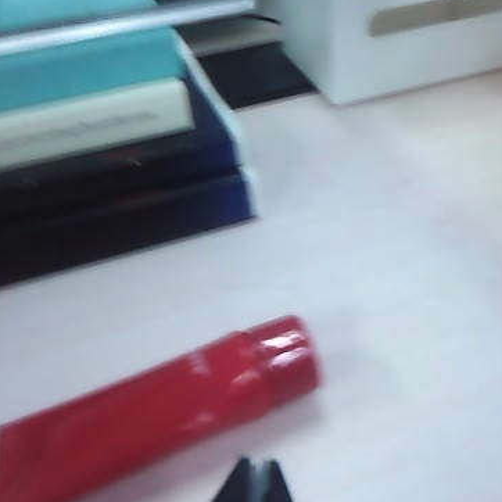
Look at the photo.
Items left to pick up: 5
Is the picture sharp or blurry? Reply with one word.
Blurry
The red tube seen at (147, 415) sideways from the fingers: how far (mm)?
Left by 53 millimeters
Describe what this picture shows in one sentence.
A shiny red tube lies on a pale surface near a stack of teal, cream and dark items, with part of a white object with a slot behind them.
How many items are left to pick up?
5 items
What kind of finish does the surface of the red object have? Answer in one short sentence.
It has a smooth, glossy finish with bright reflections.
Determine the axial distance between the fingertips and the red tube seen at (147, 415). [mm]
98 millimeters
